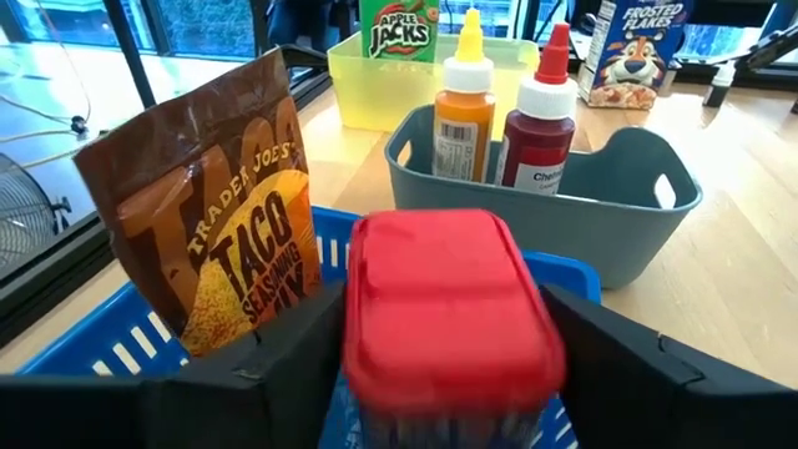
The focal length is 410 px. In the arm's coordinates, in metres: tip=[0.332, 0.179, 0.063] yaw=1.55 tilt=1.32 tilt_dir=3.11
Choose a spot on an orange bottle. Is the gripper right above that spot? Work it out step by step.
Orange bottle: pixel (465, 112)
Going straight down, the gripper lands at: (440, 298)
Gap right in the picture ~ 0.024 m
Gap up in the picture ~ 0.142 m
Picture right, in the arm's axes = (cos(yaw), sin(yaw)) = (cos(1.55), sin(1.55)) = (0.021, 1.000)
Picture up, in the arm's axes = (-sin(yaw), cos(yaw)) = (-1.000, 0.021)
Move = gap right * picture right + gap up * picture up = 0.024 * (0.021, 1.000) + 0.142 * (-1.000, 0.021) = (-0.141, 0.027) m
New position = tip + move = (0.332, 0.179) + (-0.141, 0.027) = (0.191, 0.206) m
Distance to move = sqrt((-0.141)**2 + 0.027**2) = 0.144 m
Lined up (within 0.02 m)? 0.144 >= 0.02, so no
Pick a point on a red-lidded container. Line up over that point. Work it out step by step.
Red-lidded container: pixel (451, 322)
Going straight down, the gripper lands at: (440, 298)
Gap right in the picture ~ -0.001 m
Gap up in the picture ~ -0.022 m
Picture right, in the arm's axes = (cos(yaw), sin(yaw)) = (cos(1.55), sin(1.55)) = (0.021, 1.000)
Picture up, in the arm's axes = (-sin(yaw), cos(yaw)) = (-1.000, 0.021)
Move = gap right * picture right + gap up * picture up = -0.001 * (0.021, 1.000) + (-0.022) * (-1.000, 0.021) = (0.022, -0.001) m
New position = tip + move = (0.332, 0.179) + (0.022, -0.001) = (0.354, 0.178) m
Distance to move = sqrt(0.022**2 + (-0.001)**2) = 0.022 m
Lined up before the move (within 0.02 m)? 0.022 >= 0.02, so no
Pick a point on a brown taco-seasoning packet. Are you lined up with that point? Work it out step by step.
Brown taco-seasoning packet: pixel (212, 238)
Going straight down, the gripper lands at: (440, 298)
Gap right in the picture ~ -0.058 m
Gap up in the picture ~ 0.002 m
Picture right, in the arm's axes = (cos(yaw), sin(yaw)) = (cos(1.55), sin(1.55)) = (0.021, 1.000)
Picture up, in the arm's axes = (-sin(yaw), cos(yaw)) = (-1.000, 0.021)
Move = gap right * picture right + gap up * picture up = -0.058 * (0.021, 1.000) + 0.002 * (-1.000, 0.021) = (-0.003, -0.058) m
New position = tip + move = (0.332, 0.179) + (-0.003, -0.058) = (0.329, 0.121) m
Distance to move = sqrt((-0.003)**2 + (-0.058)**2) = 0.058 m
Lined up (within 0.02 m)? 0.058 >= 0.02, so no
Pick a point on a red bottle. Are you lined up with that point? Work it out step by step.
Red bottle: pixel (541, 119)
Going straight down, the gripper lands at: (440, 298)
Gap right in the picture ~ 0.056 m
Gap up in the picture ~ 0.110 m
Picture right, in the arm's axes = (cos(yaw), sin(yaw)) = (cos(1.55), sin(1.55)) = (0.021, 1.000)
Picture up, in the arm's axes = (-sin(yaw), cos(yaw)) = (-1.000, 0.021)
Move = gap right * picture right + gap up * picture up = 0.056 * (0.021, 1.000) + 0.110 * (-1.000, 0.021) = (-0.109, 0.058) m
New position = tip + move = (0.332, 0.179) + (-0.109, 0.058) = (0.223, 0.237) m
Distance to move = sqrt((-0.109)**2 + 0.058**2) = 0.123 m
Lined up (within 0.02 m)? 0.123 >= 0.02, so no
